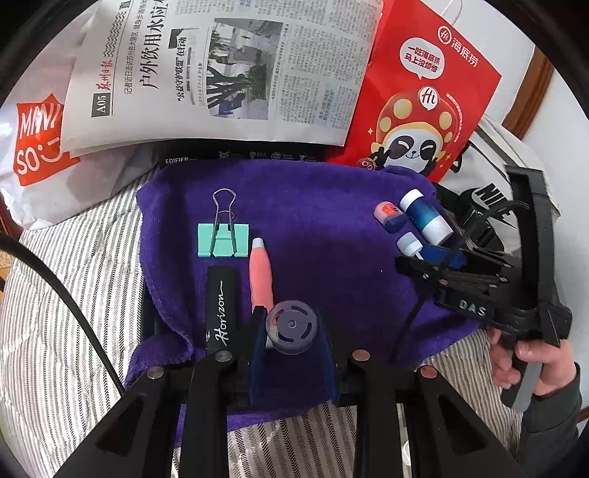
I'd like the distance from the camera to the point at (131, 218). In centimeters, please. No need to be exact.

19

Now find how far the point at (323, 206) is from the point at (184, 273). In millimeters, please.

156

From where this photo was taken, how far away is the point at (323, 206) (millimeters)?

239

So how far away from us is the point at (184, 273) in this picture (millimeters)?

156

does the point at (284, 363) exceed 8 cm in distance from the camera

Yes

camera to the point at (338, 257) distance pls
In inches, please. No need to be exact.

8

